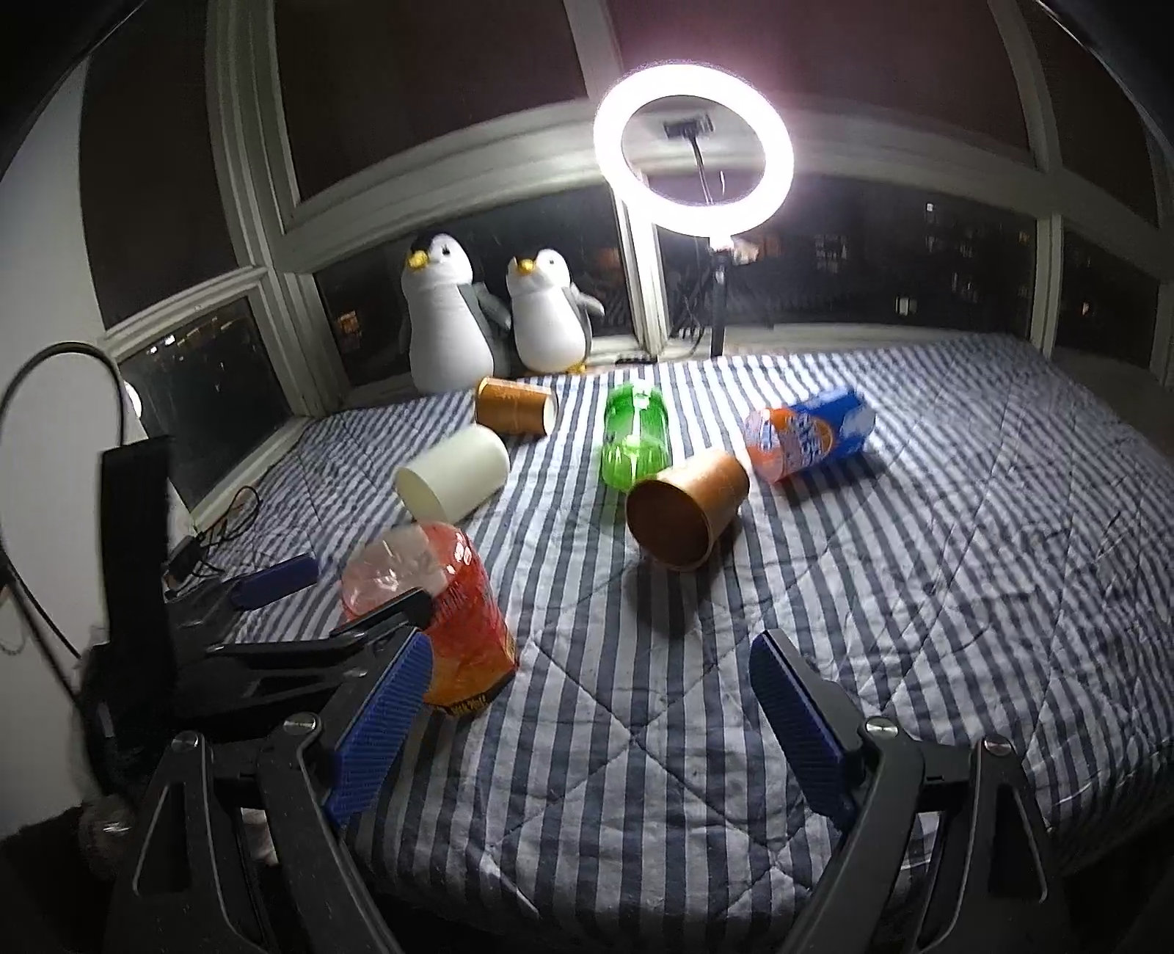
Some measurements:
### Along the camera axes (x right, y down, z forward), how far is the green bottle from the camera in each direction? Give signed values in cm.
4.1, -4.7, 38.4

